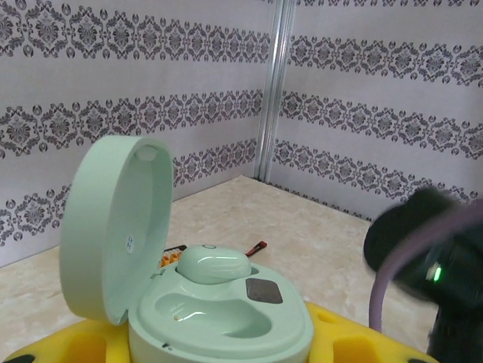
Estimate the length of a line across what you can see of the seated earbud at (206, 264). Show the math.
Real size ≈ 2.0 cm
Endpoints: (177, 264), (250, 264)
Apparent size = 250 - 177 = 73 px
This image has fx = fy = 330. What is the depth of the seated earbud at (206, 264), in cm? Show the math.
Distance = focal length * real size / apparent size = 330 * 2.0 / 73 = 9.0 cm
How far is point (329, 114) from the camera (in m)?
0.820
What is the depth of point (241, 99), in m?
0.825
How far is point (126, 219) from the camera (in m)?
0.080
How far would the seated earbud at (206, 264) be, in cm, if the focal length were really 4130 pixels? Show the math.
Distance = focal length * real size / apparent size = 4130 * 2.0 / 73 = 113.2 cm
